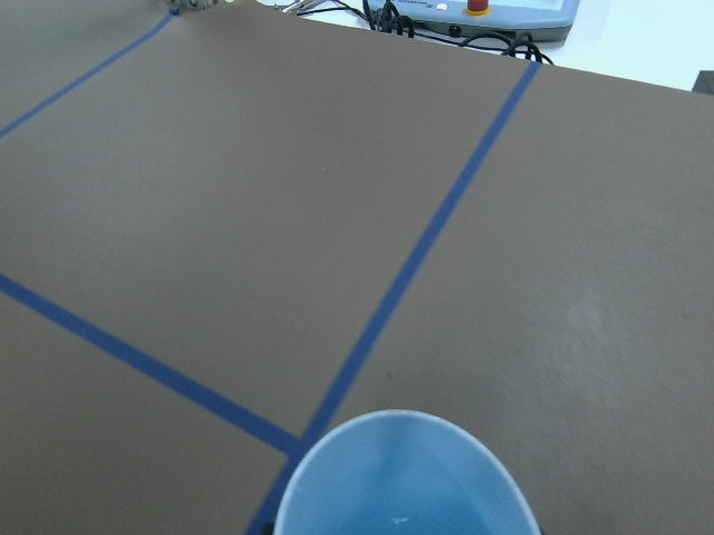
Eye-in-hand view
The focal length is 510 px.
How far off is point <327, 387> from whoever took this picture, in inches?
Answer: I'd estimate 11in.
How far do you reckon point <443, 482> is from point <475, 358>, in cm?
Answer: They're about 12cm apart.
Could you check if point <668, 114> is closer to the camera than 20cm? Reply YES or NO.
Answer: NO.
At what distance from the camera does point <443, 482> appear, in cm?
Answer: Close to 17cm.
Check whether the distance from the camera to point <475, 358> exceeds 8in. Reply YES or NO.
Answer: YES.
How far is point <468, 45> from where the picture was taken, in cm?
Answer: Looks like 68cm.
